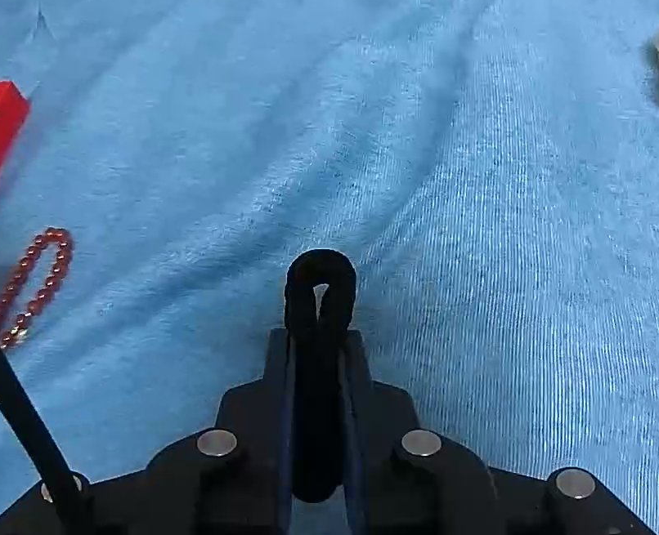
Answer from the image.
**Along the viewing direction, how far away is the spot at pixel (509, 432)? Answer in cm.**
15.0 cm

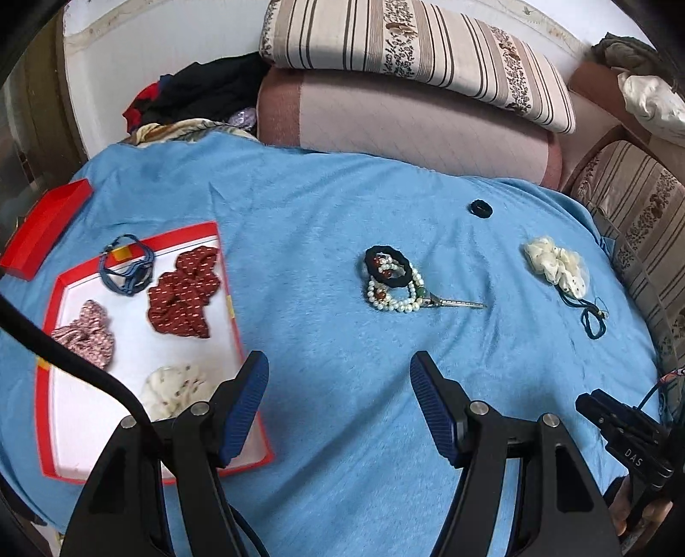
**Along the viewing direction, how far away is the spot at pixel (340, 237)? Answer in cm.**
31.9 cm

